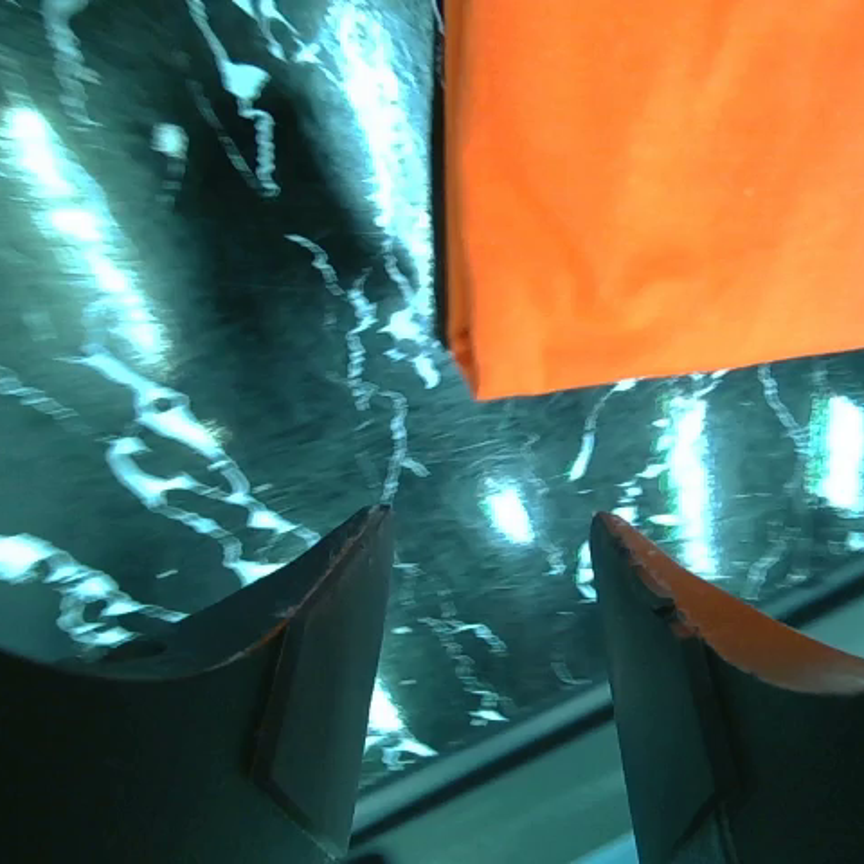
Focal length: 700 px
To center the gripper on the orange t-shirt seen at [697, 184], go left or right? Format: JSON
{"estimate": "right"}
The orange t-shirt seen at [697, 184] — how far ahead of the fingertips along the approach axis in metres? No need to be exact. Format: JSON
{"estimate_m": 0.08}
